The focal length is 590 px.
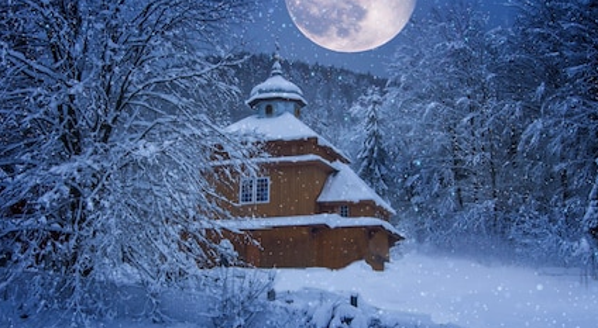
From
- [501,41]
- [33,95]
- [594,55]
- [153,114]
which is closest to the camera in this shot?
[33,95]

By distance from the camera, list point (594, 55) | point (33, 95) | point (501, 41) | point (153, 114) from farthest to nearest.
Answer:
point (501, 41) → point (594, 55) → point (153, 114) → point (33, 95)

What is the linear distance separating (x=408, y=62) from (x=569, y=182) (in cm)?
1509

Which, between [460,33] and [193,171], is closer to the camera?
[193,171]

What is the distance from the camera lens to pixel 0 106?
13.8m

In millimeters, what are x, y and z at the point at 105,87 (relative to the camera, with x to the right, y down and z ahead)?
(-4875, -1913, 14576)

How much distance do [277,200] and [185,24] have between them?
15.8 metres

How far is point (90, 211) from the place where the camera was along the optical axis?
13.1 m

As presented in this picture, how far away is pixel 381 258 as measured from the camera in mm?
33537

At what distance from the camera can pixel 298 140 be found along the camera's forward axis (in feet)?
99.7

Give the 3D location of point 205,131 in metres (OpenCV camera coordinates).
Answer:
(-2.37, -0.82, 14.76)

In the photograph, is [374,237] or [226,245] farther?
[374,237]

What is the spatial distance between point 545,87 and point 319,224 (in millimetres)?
15809

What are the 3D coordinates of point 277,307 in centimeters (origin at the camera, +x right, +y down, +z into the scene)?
(-55, 358, 1473)

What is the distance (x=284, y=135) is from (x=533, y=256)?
1450 centimetres

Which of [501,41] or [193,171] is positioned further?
[501,41]

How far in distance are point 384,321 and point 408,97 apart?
29729 mm

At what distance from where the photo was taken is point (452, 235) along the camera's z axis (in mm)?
37557

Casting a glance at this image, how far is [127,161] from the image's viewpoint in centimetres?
1361

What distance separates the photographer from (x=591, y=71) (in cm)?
3122

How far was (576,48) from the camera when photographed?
3217 cm

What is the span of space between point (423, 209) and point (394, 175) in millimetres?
6092

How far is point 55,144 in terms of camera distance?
46.1ft
